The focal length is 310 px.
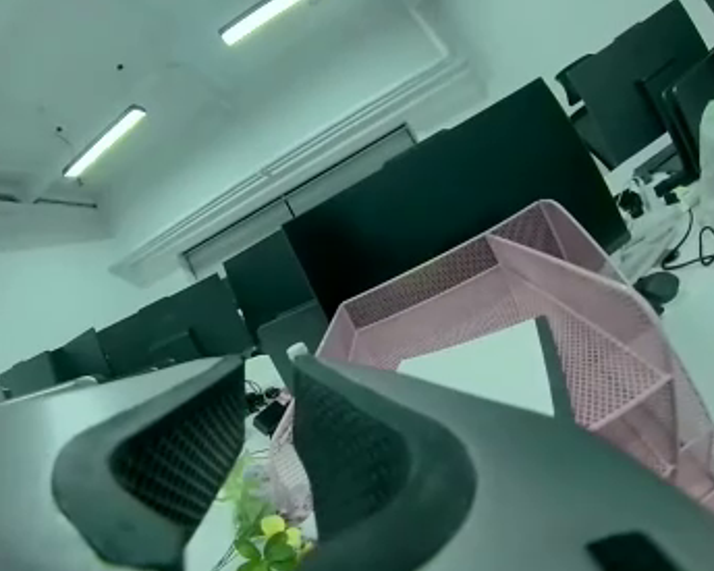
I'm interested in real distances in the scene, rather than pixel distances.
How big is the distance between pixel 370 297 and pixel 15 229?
3.977 m

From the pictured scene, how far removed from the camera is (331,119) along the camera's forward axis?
2.938 meters

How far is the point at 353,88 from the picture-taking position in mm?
2843

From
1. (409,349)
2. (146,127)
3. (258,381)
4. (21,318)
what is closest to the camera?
(409,349)

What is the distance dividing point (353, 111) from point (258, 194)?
1360mm

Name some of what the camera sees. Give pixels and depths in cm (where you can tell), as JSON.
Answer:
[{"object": "notebook", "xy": [484, 378]}, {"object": "organizer", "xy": [528, 270], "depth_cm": 32.2}]

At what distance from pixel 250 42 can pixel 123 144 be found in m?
1.918

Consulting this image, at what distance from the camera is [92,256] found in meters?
3.067

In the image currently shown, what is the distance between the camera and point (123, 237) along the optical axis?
3408mm

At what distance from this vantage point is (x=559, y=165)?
0.470 m

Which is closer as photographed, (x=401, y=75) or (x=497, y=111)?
(x=497, y=111)

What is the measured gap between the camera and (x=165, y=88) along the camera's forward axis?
2.265 metres

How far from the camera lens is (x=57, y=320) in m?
2.397

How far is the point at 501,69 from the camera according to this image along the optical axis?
252.7 cm

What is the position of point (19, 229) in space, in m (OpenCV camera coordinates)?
(-3.573, -0.341, 2.148)

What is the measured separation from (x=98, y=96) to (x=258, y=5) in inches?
72.46

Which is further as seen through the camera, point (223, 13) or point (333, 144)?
point (333, 144)

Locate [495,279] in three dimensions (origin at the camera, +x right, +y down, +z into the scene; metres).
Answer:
(0.179, -0.003, 0.415)
